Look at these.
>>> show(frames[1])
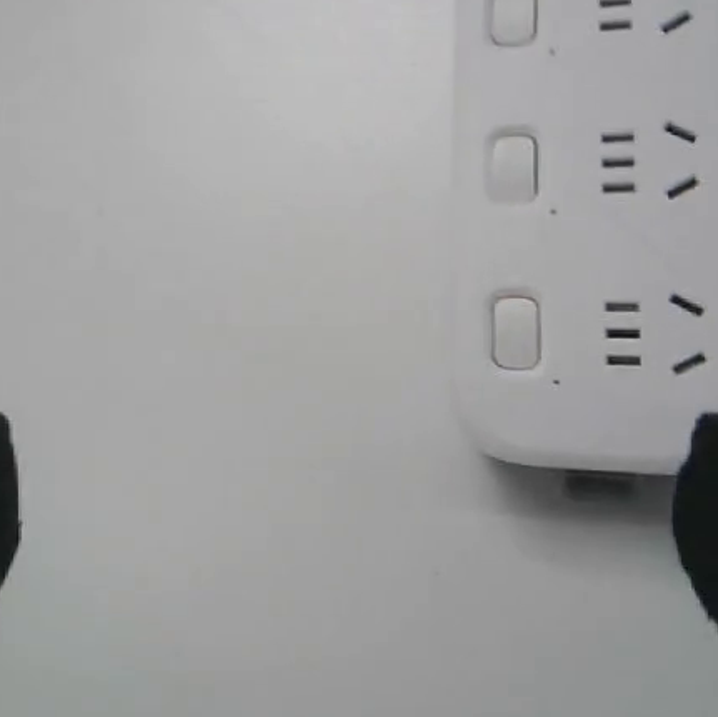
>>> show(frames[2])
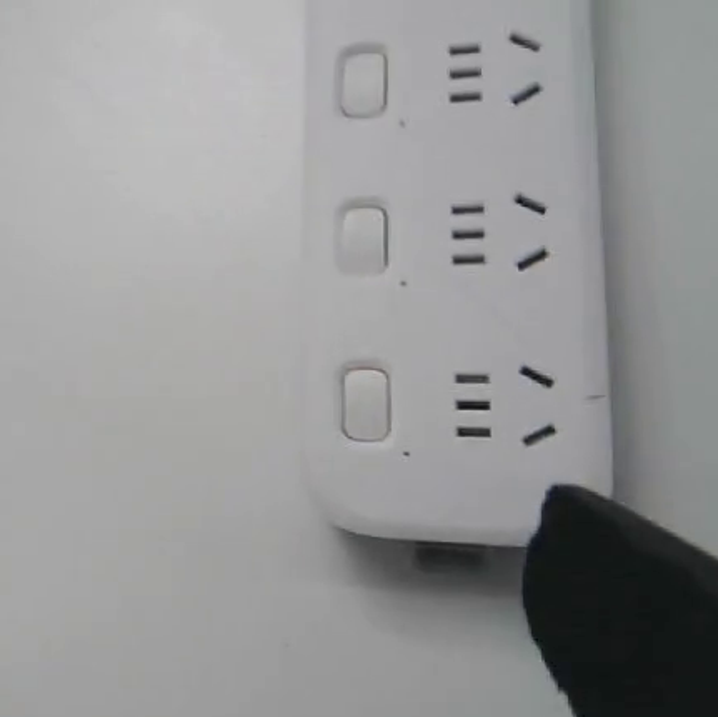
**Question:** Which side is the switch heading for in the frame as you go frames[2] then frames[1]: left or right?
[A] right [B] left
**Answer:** [A] right

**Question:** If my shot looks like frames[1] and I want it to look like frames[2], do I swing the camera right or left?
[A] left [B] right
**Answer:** [B] right

